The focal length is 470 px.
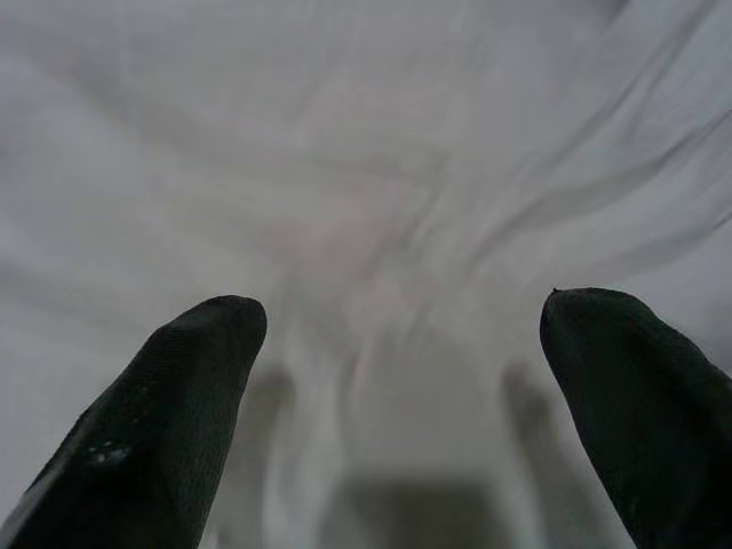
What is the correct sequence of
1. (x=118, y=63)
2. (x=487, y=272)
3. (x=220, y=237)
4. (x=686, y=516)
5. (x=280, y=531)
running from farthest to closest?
(x=118, y=63)
(x=220, y=237)
(x=487, y=272)
(x=280, y=531)
(x=686, y=516)

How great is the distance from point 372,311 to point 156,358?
0.106 meters

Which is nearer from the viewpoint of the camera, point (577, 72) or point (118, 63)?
point (577, 72)

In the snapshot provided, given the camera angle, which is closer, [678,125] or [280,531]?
[280,531]

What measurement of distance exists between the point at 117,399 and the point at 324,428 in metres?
0.091

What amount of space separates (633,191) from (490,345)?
0.269ft

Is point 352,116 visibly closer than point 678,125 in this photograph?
No

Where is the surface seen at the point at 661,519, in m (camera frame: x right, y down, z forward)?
(0.042, 0.036, 0.066)

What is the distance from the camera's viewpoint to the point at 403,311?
0.551 feet

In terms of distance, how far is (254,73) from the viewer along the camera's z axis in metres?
0.253

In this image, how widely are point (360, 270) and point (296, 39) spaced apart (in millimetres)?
155

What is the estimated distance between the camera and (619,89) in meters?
0.195

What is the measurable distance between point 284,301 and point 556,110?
5.76 inches

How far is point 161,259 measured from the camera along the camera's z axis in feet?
0.676

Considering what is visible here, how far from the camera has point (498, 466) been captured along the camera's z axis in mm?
129

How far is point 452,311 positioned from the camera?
0.523 feet

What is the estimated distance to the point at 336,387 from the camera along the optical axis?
155 millimetres

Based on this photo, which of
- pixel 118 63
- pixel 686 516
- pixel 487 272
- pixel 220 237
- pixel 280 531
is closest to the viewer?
pixel 686 516

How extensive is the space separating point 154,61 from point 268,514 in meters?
0.255

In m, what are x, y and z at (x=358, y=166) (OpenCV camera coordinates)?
(-0.005, -0.050, 0.217)

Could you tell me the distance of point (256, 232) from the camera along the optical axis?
0.677 feet

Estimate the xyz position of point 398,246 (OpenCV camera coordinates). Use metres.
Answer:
(0.012, -0.011, 0.189)

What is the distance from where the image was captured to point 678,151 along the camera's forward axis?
6.71 inches
